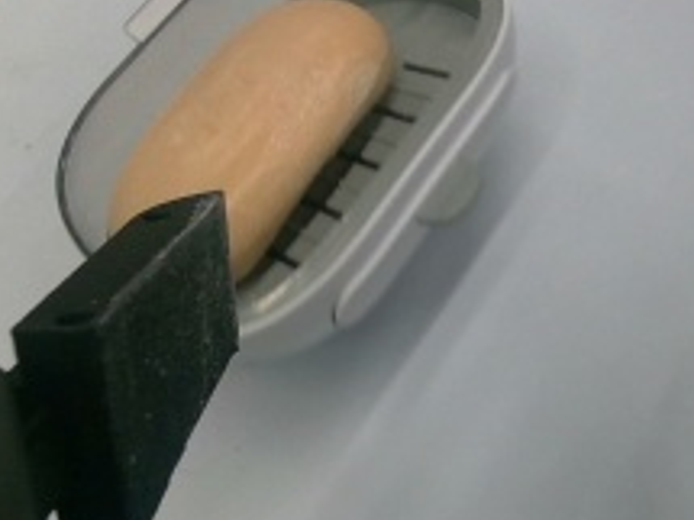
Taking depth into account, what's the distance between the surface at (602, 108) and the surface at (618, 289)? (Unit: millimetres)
65 mm
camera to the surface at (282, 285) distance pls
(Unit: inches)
6.8 in
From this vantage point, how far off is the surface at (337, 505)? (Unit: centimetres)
20.1 cm
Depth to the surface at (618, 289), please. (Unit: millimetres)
211 mm
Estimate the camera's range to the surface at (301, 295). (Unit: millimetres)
170 mm
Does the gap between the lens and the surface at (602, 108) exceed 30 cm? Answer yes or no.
no
